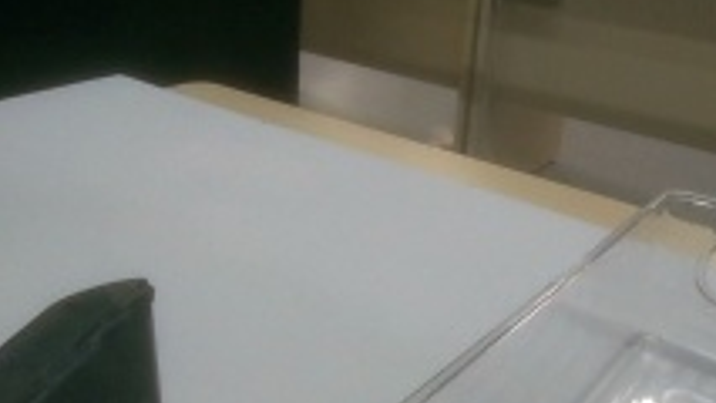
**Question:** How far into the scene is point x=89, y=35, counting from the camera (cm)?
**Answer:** about 127.0 cm

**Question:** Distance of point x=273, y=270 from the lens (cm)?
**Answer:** about 39.6 cm

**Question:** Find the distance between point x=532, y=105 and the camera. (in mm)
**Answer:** about 1808 mm

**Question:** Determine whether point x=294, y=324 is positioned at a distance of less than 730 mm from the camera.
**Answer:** yes

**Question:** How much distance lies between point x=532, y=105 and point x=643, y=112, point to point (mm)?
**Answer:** about 271 mm

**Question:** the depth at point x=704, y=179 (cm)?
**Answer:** about 218.0 cm

